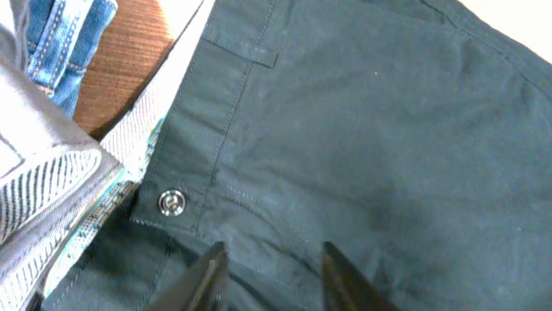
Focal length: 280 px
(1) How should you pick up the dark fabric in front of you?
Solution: Pinch a raised fold of the cloth gently between the fingers and lift slowly so it doesn't snag or slip.
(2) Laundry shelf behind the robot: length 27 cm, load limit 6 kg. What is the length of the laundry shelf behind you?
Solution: The laundry shelf behind me is 27 cm long.
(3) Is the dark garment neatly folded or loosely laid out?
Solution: Loosely laid out, with wrinkles
(4) Work out how far the metal snap button at (173, 200) is from the camera's viewpoint. Use inches. No need to be exact. Leave out the unit.
Solution: 7
(5) Along the viewing direction, how far away is the spot at (346, 144)? Use inches. No need to be exact. Leave out the unit.
Solution: 8
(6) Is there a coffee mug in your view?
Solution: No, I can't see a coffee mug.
